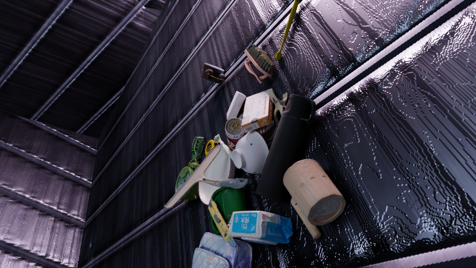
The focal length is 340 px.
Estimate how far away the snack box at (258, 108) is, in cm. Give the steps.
Edge pixels: (267, 90), (245, 132)
True span across the view ≈ 12.5 cm
Span in pixels = √((267 - 245)² + (132 - 90)²) = 47 px
Depth = focal length · true span / span in pixels = 340 · 12.5 / 47 = 90.4 cm
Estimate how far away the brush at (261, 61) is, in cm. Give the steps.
Edge pixels: (249, 46), (270, 77)
True span across the view ≈ 11.1 cm
Span in pixels = √((270 - 249)² + (77 - 46)²) = 37 px
Depth = focal length · true span / span in pixels = 340 · 11.1 / 37 = 102.0 cm
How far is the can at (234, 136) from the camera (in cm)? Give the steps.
Edge pixels: (227, 120), (235, 148)
True span across the view ≈ 7.9 cm
Span in pixels = √((235 - 227)² + (148 - 120)²) = 29 px
Depth = focal length · true span / span in pixels = 340 · 7.9 / 29 = 92.6 cm
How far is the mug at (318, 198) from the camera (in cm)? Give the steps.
Edge pixels: (291, 165), (332, 221)
True span across the view ≈ 13.7 cm
Span in pixels = √((332 - 291)² + (221 - 165)²) = 69 px
Depth = focal length · true span / span in pixels = 340 · 13.7 / 69 = 67.5 cm
